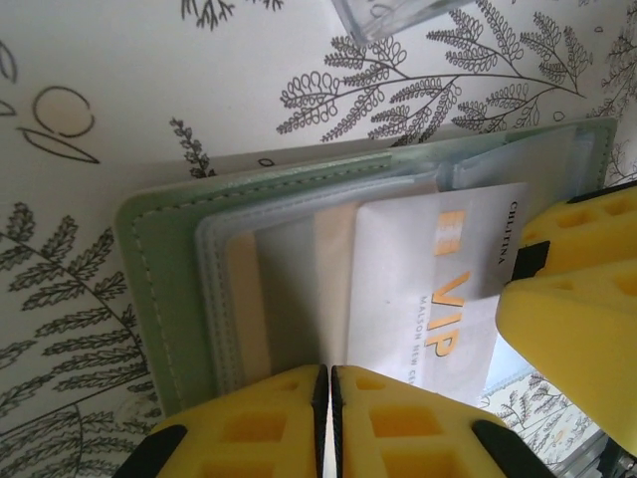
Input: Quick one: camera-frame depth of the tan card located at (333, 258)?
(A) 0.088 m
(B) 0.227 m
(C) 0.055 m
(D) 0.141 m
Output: A
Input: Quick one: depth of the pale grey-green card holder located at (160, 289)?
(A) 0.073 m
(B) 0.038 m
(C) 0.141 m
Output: A
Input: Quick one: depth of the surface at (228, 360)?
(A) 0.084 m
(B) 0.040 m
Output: A
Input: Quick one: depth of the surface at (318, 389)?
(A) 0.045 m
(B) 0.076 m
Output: B
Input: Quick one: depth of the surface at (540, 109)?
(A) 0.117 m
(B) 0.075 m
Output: A
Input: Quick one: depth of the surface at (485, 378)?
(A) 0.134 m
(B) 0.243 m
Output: A
